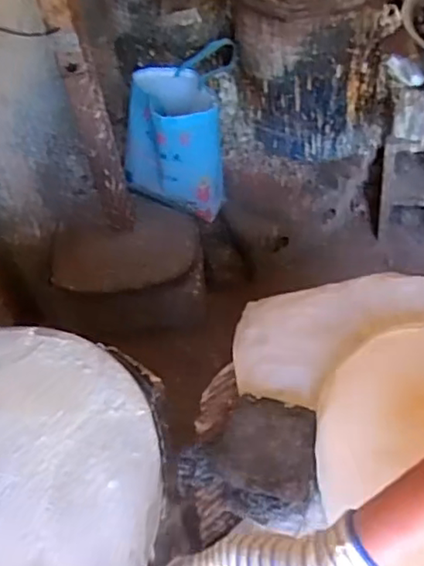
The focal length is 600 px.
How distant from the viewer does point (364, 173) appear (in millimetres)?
1708

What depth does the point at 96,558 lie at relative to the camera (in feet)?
1.816

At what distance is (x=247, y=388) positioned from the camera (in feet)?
2.885

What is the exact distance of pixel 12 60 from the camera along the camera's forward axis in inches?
54.29

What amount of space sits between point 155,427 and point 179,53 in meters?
1.162

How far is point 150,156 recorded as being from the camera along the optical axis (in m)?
1.581

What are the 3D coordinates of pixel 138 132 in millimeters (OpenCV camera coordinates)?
(-204, -422, 1618)

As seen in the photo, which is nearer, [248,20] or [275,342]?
[275,342]

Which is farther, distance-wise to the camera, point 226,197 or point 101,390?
point 226,197

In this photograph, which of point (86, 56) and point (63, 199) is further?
point (63, 199)

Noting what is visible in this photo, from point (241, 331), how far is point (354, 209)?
3.283 feet

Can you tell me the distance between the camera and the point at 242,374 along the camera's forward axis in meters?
0.900

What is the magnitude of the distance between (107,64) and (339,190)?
2.801 ft

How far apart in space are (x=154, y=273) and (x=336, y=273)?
595 mm

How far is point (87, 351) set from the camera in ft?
2.281

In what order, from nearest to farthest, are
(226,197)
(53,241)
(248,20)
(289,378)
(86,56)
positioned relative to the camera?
(289,378) < (86,56) < (248,20) < (53,241) < (226,197)

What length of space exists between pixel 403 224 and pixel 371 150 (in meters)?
0.310

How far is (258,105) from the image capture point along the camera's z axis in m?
1.480

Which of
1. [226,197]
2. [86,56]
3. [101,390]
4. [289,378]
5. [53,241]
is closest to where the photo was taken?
[101,390]

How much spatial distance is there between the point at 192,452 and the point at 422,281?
17.86 inches

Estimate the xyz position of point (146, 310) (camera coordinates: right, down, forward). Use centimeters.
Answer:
(-18.2, 6.6, 170.3)

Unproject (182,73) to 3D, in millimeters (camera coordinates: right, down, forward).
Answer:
(-76, -552, 1509)

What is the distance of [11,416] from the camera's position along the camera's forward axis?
2.130 ft
